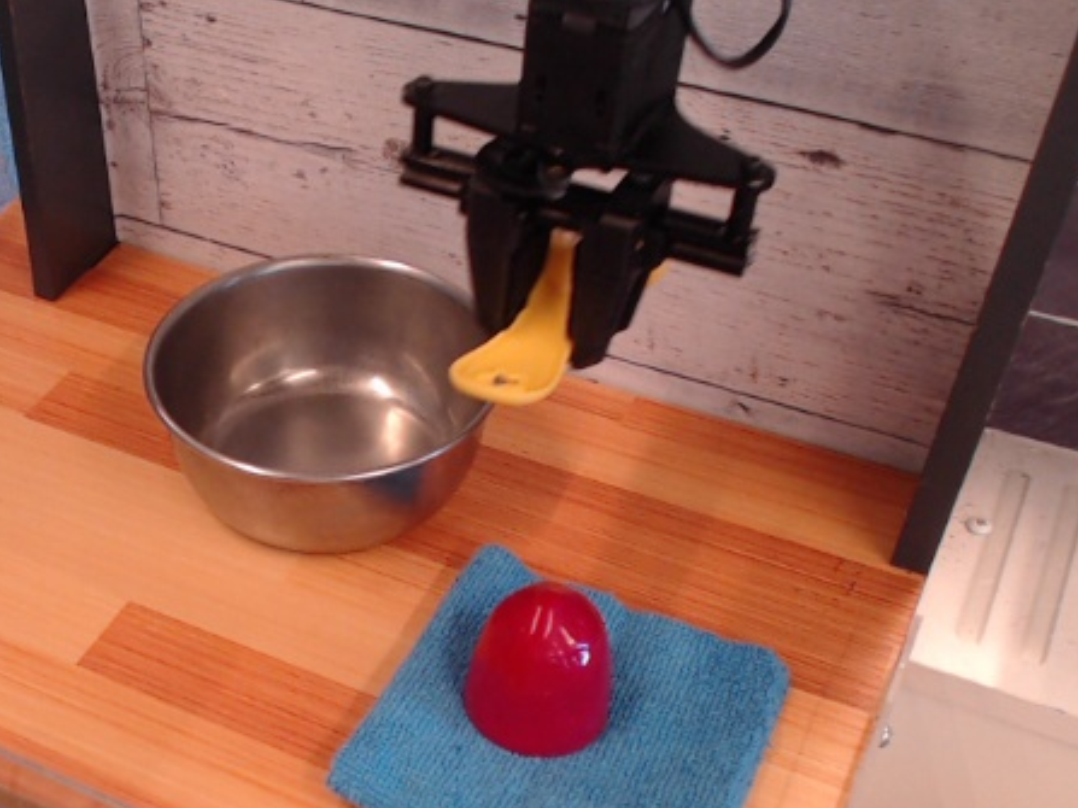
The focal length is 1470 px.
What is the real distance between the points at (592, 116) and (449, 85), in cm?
5.1
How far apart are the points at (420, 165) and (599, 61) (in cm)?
6.9
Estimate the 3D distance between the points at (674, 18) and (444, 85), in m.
0.06
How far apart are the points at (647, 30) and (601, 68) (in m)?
0.01
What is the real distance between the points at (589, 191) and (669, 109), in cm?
3.0
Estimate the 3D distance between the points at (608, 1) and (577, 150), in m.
0.04
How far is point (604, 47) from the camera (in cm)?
35.6
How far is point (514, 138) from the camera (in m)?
0.39
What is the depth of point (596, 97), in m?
0.37
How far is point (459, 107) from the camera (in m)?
0.40
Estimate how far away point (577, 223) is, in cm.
40.0
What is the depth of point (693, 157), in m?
0.38
